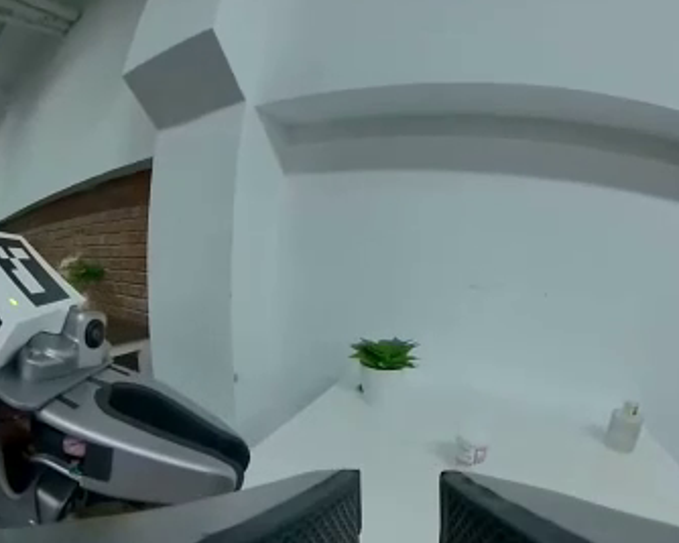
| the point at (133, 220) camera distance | 1398 millimeters |
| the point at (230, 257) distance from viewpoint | 823 millimeters |
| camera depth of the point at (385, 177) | 835 millimeters |
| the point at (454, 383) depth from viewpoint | 734 millimeters |
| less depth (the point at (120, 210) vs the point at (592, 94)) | The point at (592, 94) |
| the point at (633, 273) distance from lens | 544 millimeters |
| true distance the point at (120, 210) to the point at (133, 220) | 145 millimeters |
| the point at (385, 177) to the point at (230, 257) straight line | 461 millimeters |
